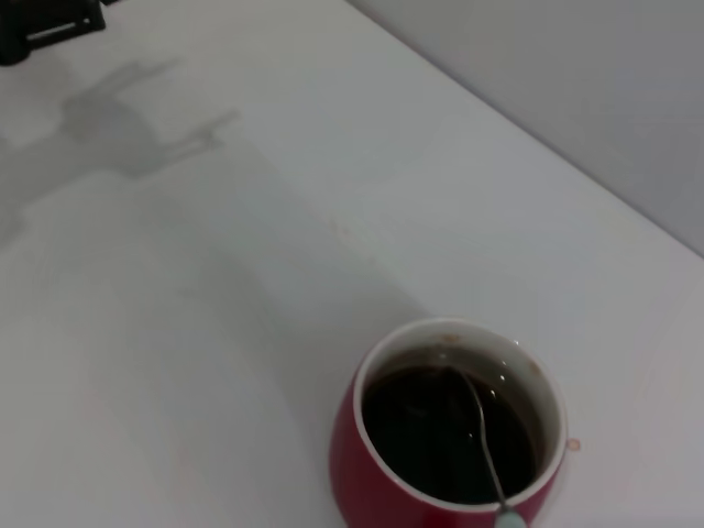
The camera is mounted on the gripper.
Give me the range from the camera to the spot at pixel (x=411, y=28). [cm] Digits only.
49.3

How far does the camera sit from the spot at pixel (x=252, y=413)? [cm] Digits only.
32.7

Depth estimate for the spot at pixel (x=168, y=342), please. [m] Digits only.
0.346

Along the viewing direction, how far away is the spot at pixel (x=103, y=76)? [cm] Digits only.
46.2

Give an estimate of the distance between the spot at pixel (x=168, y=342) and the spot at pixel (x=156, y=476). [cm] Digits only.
7.0

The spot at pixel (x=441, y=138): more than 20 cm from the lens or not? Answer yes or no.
Yes

